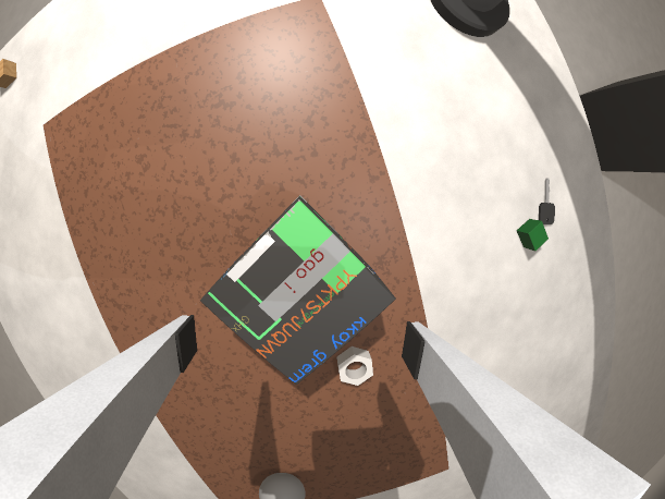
Q: The block seen at (4, 73) is on the left or the right of the end effector?
A: That's left.
Q: need to line the fingers up with the ball, which way, left or right?
A: For the ball, it's left.
Q: The gripper needs to line up with the key; what side-to-side move does that take? (in cm)
A: It comes to 26.0 centimeters right.
Q: Would you say the end effector should go up or down, in its camera view, to point directly at the key?
A: Move up in the image.
